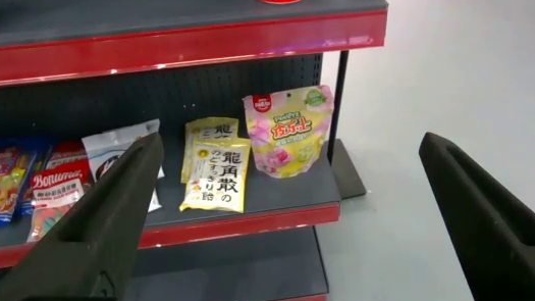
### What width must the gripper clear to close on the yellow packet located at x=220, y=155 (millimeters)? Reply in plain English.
A grasp on the yellow packet located at x=220, y=155 requires a jaw opening of about 119 mm.

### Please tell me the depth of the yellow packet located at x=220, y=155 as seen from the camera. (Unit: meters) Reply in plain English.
From the lens, the yellow packet located at x=220, y=155 is about 0.766 m away.

